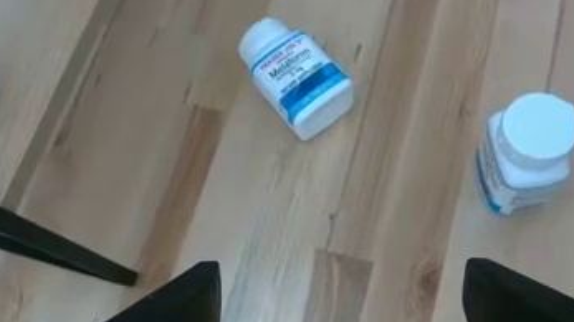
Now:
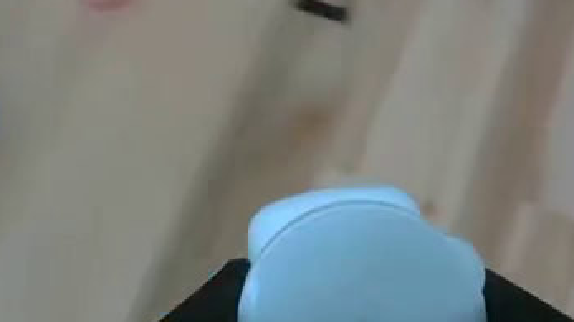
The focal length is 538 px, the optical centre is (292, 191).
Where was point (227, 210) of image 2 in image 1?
[216, 1]
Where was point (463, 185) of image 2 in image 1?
out of view
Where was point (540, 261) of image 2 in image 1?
out of view
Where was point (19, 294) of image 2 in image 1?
out of view
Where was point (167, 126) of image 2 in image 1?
out of view
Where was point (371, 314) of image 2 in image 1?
out of view
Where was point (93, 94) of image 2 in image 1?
out of view
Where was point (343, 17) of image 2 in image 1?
out of view
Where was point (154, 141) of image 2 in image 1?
out of view
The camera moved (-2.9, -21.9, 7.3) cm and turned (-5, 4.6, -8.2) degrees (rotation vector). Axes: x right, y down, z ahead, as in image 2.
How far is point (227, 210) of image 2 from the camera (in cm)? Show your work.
Same point in image 1: (216, 1)
Lens distortion: small
With the camera's turn undone = (216, 1) rotated by (5, -4.6, 8.2) degrees = (201, -69)
Disparity in y = -69 - 210 = -279 px
Pixels from centre = -69 - 191 = -260 px
Depth = (focal length * move down - pixels from centre * move ahead) / disparity = (538 * (-21.9) - (-260) * 7.3) / (-279) = (-11782.2 - (-1898)) / (-279) = -9884.2 / (-279) = 35.4 cm
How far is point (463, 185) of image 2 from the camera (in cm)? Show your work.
Same point in image 1: out of view, so can't triangulate
Estimated depth ~ 35.2 cm
